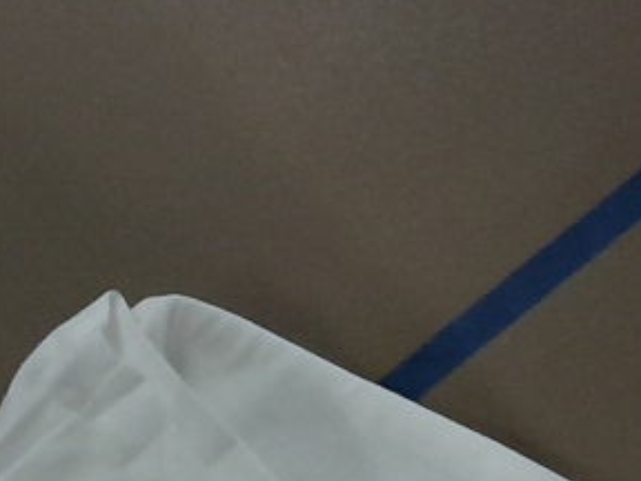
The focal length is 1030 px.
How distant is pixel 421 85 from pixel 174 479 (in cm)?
12.2

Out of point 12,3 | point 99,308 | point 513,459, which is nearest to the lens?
point 513,459

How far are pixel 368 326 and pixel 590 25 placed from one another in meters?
0.098

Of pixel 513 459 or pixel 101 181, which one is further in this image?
pixel 101 181

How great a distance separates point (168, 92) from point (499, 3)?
0.093 m

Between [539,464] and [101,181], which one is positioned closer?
[539,464]

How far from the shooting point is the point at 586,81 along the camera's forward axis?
10.58 inches

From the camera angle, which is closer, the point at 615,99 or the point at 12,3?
the point at 615,99

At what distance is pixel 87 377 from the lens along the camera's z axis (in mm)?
276

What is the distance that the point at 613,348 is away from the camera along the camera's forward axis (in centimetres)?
25.7

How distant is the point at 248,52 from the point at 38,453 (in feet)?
0.405

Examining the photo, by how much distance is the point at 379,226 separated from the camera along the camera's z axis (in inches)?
10.63

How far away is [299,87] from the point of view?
28.1cm

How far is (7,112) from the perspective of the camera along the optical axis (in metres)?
0.296

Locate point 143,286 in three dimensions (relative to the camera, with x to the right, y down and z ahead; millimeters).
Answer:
(-48, 12, 279)

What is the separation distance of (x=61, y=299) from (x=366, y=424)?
0.092m

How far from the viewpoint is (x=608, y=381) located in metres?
0.256

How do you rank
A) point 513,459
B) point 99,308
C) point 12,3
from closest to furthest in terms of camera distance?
point 513,459 → point 99,308 → point 12,3

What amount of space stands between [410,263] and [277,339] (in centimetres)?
4.0

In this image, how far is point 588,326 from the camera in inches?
10.17

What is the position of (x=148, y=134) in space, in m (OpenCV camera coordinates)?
(-0.048, -0.030, 0.287)

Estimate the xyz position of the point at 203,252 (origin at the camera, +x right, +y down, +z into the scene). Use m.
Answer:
(-0.032, 0.003, 0.278)

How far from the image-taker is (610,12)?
273 mm
